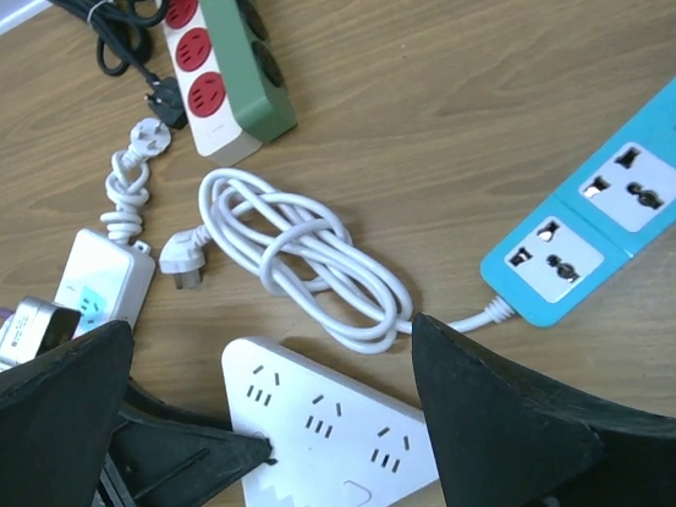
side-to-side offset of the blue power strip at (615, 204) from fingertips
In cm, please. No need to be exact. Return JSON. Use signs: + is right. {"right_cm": 17}
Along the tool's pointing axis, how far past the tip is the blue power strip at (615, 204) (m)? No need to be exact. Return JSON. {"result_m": 0.09}
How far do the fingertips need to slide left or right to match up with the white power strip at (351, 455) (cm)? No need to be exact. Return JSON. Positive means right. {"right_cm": 4}
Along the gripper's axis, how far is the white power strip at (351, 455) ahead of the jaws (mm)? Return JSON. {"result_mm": 13}
